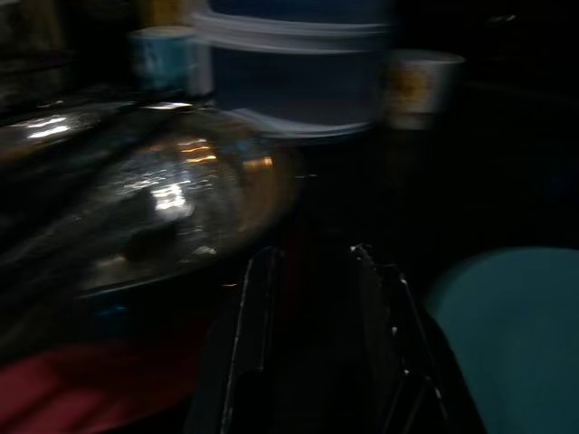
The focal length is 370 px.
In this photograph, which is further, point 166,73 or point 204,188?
point 166,73

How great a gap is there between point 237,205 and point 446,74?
1.091ft

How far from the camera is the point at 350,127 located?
0.406m

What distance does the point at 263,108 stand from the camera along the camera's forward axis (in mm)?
380

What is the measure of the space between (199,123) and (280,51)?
0.476 feet

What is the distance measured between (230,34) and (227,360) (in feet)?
1.085

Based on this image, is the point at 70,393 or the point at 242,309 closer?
the point at 242,309

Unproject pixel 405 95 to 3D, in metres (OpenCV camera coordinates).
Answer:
(0.131, -0.131, 0.419)

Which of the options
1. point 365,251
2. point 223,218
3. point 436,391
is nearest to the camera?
point 436,391

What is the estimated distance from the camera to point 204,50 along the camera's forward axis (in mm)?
350

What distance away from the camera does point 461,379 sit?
0.221ft

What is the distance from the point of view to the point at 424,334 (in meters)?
0.074

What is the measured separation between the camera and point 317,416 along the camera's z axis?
0.157 metres

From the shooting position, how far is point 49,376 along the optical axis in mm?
140

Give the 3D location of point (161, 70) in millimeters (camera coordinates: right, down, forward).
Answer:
(-161, -175, 463)

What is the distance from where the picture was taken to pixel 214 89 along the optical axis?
36.9cm

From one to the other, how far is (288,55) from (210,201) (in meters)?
0.210
